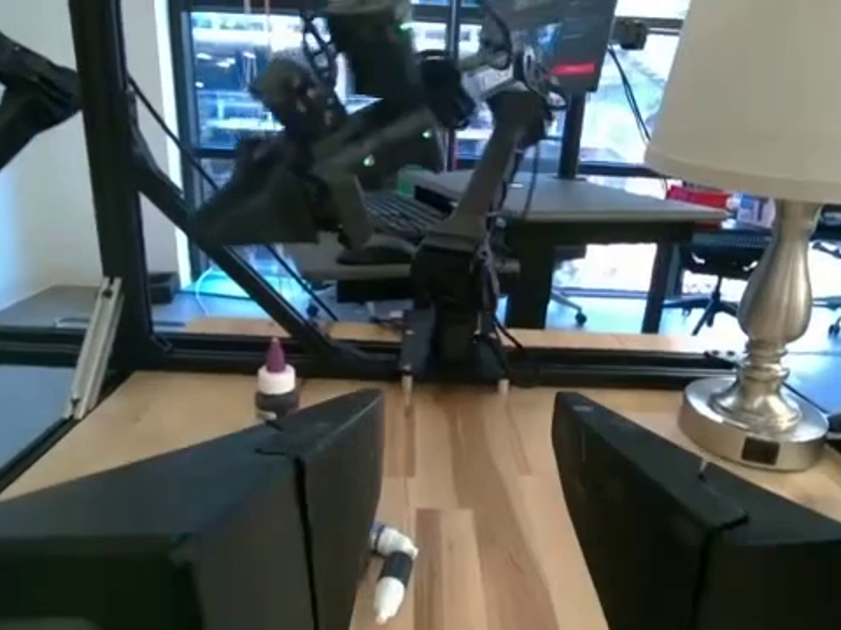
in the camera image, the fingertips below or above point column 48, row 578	Above.
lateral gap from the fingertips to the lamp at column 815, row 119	25.2 centimeters right.
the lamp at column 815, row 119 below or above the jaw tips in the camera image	Above.
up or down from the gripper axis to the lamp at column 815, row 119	Up.
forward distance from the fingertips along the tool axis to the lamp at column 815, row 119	30.4 centimeters.
